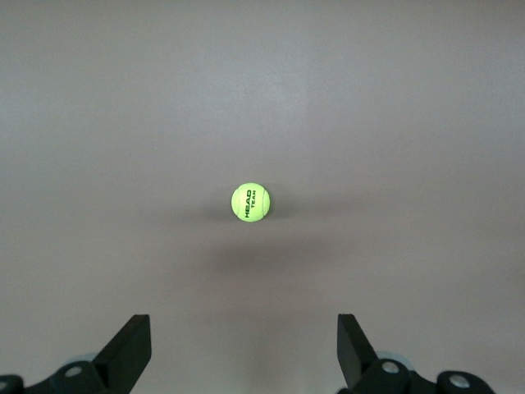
Moving straight along its axis, the tool tip reaches the level of the yellow-green tennis ball at (250, 199) after 36.0 cm.
In the end effector frame, the vertical misalignment between the approach axis and the yellow-green tennis ball at (250, 199) is 3.3 cm up.
